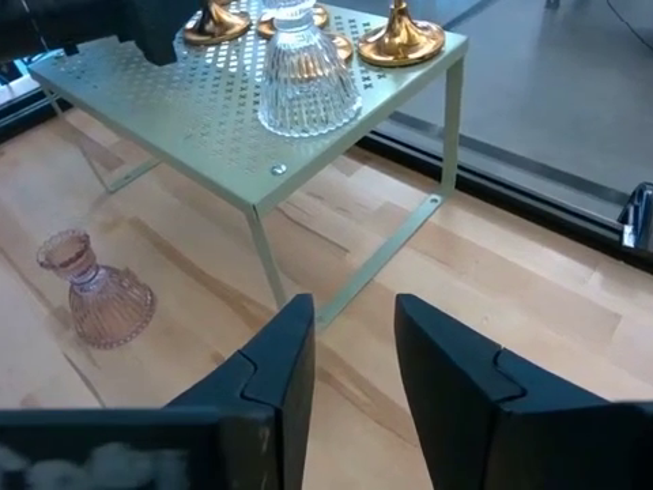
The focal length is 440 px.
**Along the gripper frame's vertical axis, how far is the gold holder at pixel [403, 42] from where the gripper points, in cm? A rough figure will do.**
It's 8 cm up.

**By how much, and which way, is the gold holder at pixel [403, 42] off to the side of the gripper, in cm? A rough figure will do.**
Something like 5 cm to the right.

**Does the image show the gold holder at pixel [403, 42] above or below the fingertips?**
The gold holder at pixel [403, 42] appears above the fingertips in the image.

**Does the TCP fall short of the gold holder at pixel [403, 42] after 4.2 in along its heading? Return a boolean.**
True

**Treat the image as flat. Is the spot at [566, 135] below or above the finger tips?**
The spot at [566, 135] appears above the finger tips in the image.

